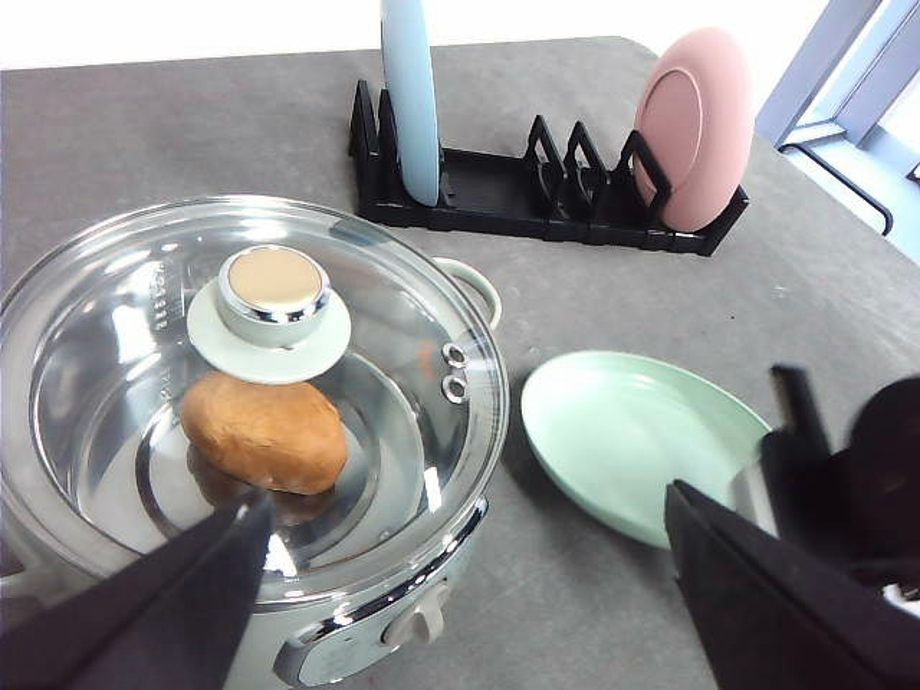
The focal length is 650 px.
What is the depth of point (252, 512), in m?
0.113
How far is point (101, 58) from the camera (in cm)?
68.0
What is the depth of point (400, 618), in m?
0.298
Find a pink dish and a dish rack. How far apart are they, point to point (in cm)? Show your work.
Pink dish: at (695, 115), depth ≈ 63.6 cm
Dish rack: at (541, 194), depth ≈ 70.1 cm
Gap in the image plane ≈ 15.5 cm
Depth gap = 70.1 - 63.6 = 6.5 cm
Distance = √(gap in the image plane² + depth gap²) = √(15.5² + 6.5²) = 16.8 cm
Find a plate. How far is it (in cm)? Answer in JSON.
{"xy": [621, 424], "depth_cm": 54.4}
